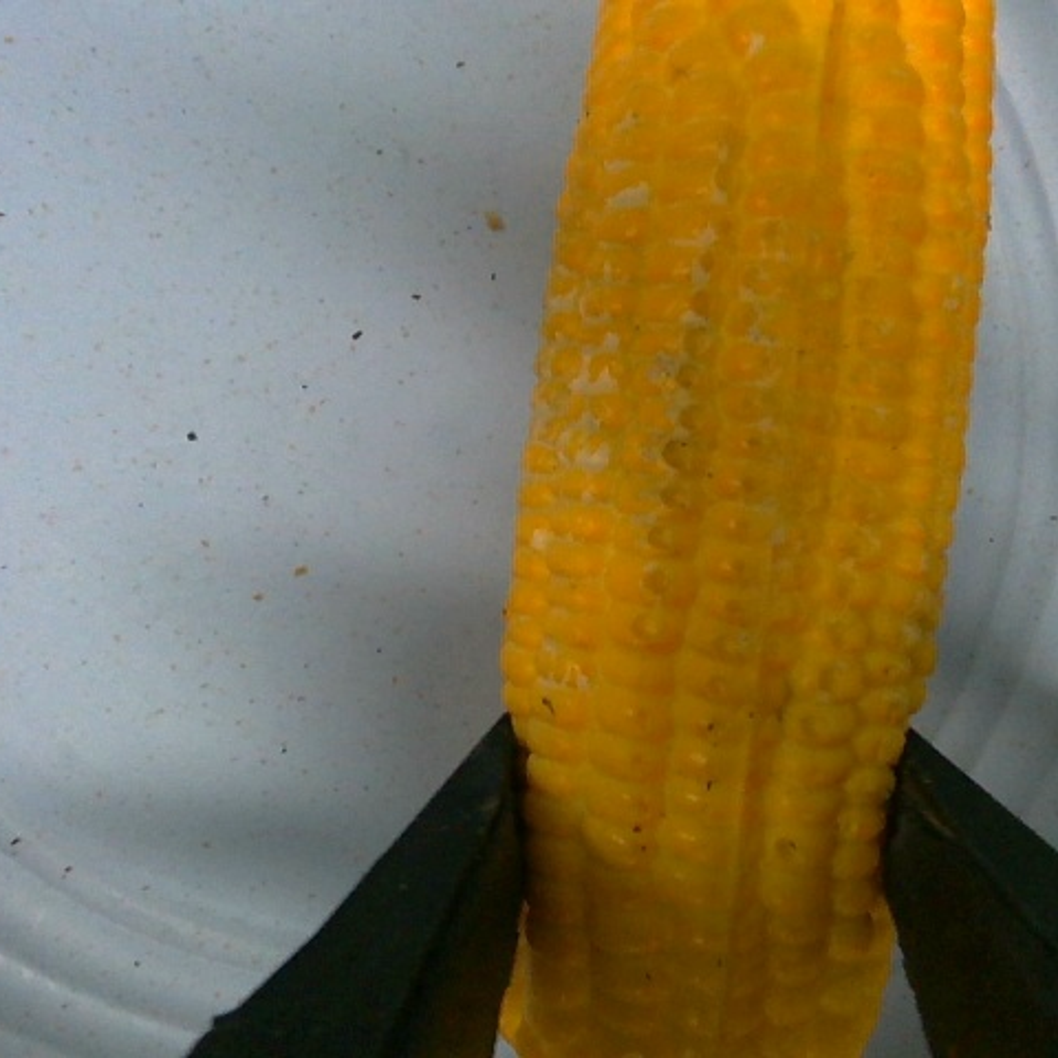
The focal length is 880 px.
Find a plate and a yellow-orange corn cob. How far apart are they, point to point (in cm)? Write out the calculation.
Plate: at (230, 243), depth ≈ 12.3 cm
Yellow-orange corn cob: at (748, 417), depth ≈ 7.9 cm
Gap across the image ≈ 7.3 cm
Depth gap = 12.3 - 7.9 = 4.4 cm
Distance = √(gap across the image² + depth gap²) = √(7.3² + 4.4²) = 8.5 cm
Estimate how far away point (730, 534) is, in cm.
8.0
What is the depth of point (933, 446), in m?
0.085
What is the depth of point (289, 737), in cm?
12.7
